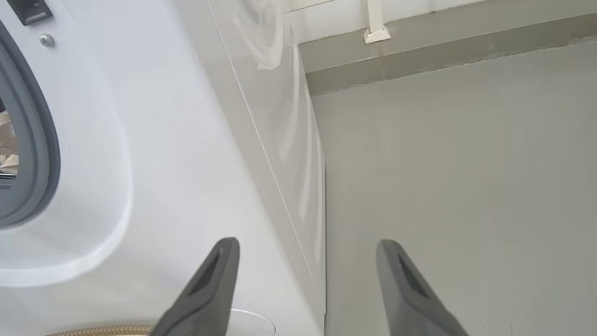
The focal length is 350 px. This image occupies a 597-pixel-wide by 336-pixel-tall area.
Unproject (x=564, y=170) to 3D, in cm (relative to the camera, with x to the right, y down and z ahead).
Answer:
(41.6, 0.4, 54.0)

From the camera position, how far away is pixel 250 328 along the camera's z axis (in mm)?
406

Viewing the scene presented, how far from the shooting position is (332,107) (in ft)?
2.89

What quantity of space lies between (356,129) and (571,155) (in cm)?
39.0

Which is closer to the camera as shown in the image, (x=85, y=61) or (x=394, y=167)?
(x=85, y=61)

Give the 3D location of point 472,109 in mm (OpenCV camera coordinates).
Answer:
(355, -117, 718)

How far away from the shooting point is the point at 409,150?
0.68 m

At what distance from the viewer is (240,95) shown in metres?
0.25

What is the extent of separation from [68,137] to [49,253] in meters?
0.17

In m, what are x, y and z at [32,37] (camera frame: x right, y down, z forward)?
(-0.165, -0.081, 0.215)

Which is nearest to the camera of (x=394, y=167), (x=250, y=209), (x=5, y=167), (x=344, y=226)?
(x=250, y=209)

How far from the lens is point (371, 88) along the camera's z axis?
90.3cm

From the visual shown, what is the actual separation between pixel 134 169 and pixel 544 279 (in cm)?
48.2

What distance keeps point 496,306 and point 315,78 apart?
0.66 m

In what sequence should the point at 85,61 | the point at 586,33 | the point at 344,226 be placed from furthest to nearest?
1. the point at 586,33
2. the point at 344,226
3. the point at 85,61

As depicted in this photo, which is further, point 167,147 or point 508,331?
point 508,331

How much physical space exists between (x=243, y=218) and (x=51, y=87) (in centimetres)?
16.3

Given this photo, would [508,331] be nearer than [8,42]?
No

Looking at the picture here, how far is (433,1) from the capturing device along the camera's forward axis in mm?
992

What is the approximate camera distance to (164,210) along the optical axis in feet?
0.91

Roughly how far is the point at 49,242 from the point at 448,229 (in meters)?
0.51

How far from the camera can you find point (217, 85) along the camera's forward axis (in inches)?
8.56

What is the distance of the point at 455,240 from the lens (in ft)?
1.66
